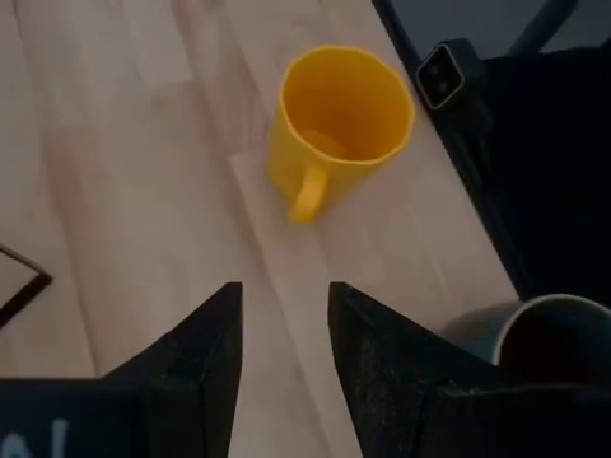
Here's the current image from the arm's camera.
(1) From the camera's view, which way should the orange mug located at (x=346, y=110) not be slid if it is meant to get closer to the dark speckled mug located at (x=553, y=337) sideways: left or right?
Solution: Left.
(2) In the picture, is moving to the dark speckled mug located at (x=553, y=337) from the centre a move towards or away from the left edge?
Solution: Away from.
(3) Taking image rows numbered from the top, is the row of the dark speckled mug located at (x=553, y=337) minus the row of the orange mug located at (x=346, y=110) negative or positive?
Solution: Positive.
